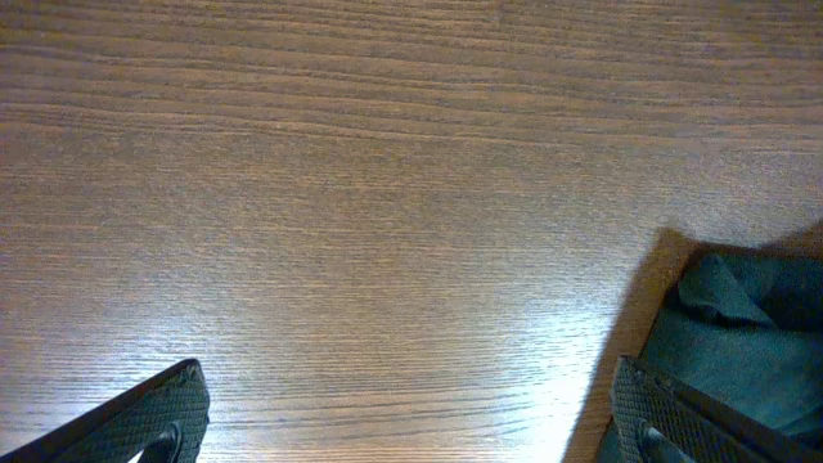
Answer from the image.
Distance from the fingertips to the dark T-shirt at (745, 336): 0.222m.
